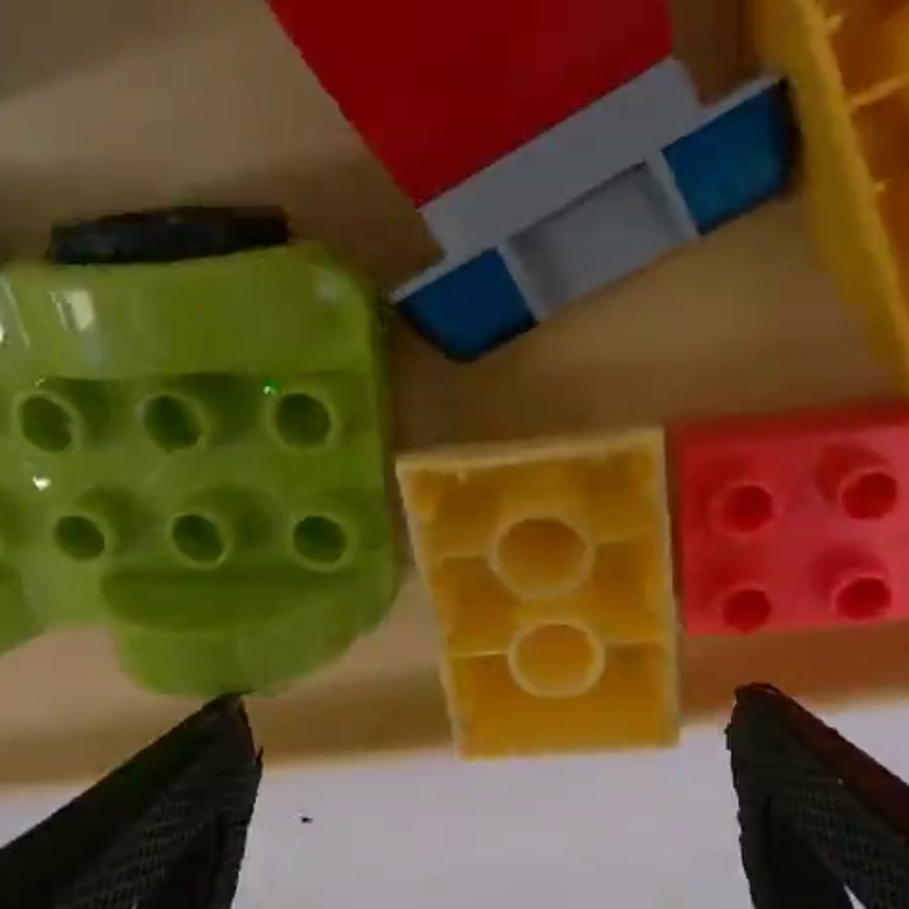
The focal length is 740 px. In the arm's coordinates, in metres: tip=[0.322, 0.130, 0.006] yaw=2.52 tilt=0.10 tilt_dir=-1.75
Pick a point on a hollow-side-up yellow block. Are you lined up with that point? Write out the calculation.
Hollow-side-up yellow block: at (553, 606)
Going straight down, the gripper lands at: (498, 677)
Offset right in the picture ≈ 0.008 m
Offset up in the picture ≈ 0.013 m
Picture right, in the arm's axes = (cos(yaw), sin(yaw)) = (cos(2.52), sin(2.52)) = (-0.813, 0.582)
Picture up, in the arm's axes = (-sin(yaw), cos(yaw)) = (-0.582, -0.813)
Move = offset right * picture right + offset up * picture up = 0.008 * (-0.813, 0.582) + 0.013 * (-0.582, -0.813) = (-0.014, -0.006) m
New position = tip + move = (0.322, 0.130) + (-0.014, -0.006) = (0.308, 0.124) m
Distance to move = sqrt((-0.014)^2 + (-0.006)^2) = 0.015 m
Lined up (within 0.02 m)? 0.015 < 0.02, so yes
